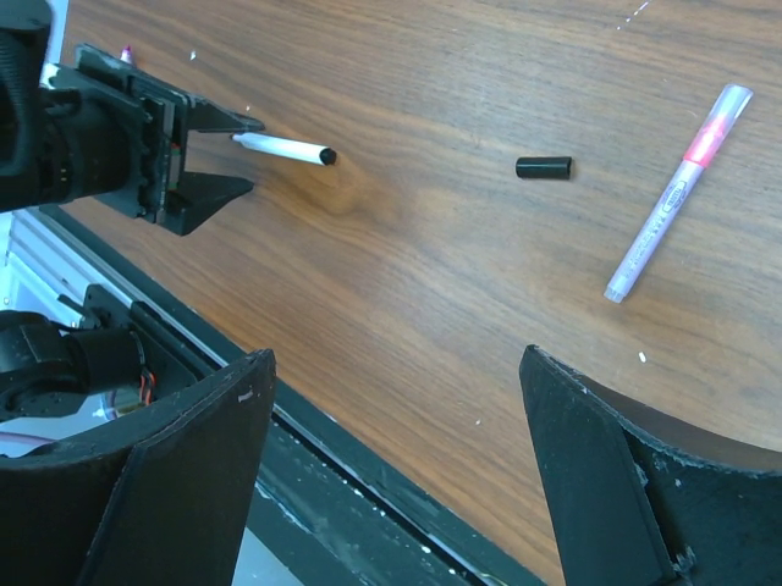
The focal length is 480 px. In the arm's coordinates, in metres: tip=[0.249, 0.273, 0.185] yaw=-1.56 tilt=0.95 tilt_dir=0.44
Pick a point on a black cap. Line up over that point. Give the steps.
Black cap: at (530, 167)
Where the gripper would land: (537, 319)
Error right in the picture ≈ -0.002 m
Error up in the picture ≈ 0.090 m
Picture right, in the arm's axes = (cos(yaw), sin(yaw)) = (cos(-1.56), sin(-1.56)) = (0.011, -1.000)
Picture up, in the arm's axes = (-sin(yaw), cos(yaw)) = (1.000, 0.011)
Move = error right · picture right + error up · picture up = -0.002 · (0.011, -1.000) + 0.090 · (1.000, 0.011) = (0.090, 0.003) m
Goal = tip + move = (0.249, 0.273) + (0.090, 0.003) = (0.339, 0.276) m
Length of the move = √(0.090² + 0.003²) = 0.090 m
Lined up already (within 0.02 m)? 0.090 ≥ 0.02, so no
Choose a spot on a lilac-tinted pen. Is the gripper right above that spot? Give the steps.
Lilac-tinted pen: at (734, 98)
Where the gripper would land: (537, 319)
Error right in the picture ≈ 0.098 m
Error up in the picture ≈ 0.113 m
Picture right, in the arm's axes = (cos(yaw), sin(yaw)) = (cos(-1.56), sin(-1.56)) = (0.011, -1.000)
Picture up, in the arm's axes = (-sin(yaw), cos(yaw)) = (1.000, 0.011)
Move = error right · picture right + error up · picture up = 0.098 · (0.011, -1.000) + 0.113 · (1.000, 0.011) = (0.114, -0.097) m
Goal = tip + move = (0.249, 0.273) + (0.114, -0.097) = (0.363, 0.176) m
Length of the move = √(0.114² + (-0.097)²) = 0.150 m
Lined up (within 0.02 m)? 0.150 ≥ 0.02, so no
